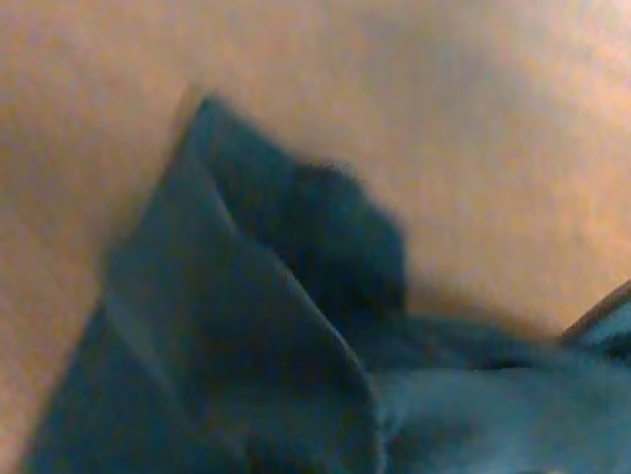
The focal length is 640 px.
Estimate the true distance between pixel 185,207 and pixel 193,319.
From pixel 185,207 to pixel 193,319 it is 46 millimetres.
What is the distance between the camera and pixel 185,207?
The depth at pixel 185,207 is 262 millimetres.
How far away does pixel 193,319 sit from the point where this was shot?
From the lens, pixel 193,319 is about 249 millimetres away.
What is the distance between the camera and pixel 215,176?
From the viewpoint of this photo, pixel 215,176 is 273 millimetres away.
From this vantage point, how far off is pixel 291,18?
The estimated depth of pixel 291,18 from the camera is 318 millimetres.
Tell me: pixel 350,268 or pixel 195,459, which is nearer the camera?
Weighing pixel 350,268 against pixel 195,459 for camera distance, the nearer is pixel 195,459.
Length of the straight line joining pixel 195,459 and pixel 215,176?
The estimated distance from pixel 215,176 to pixel 195,459 is 114 millimetres.
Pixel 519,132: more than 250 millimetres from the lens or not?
Yes
